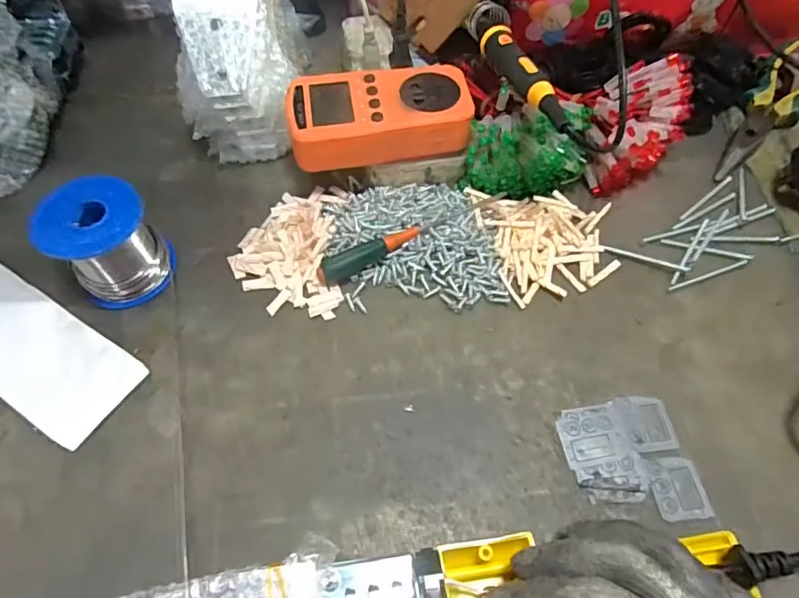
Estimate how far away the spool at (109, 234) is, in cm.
34.4
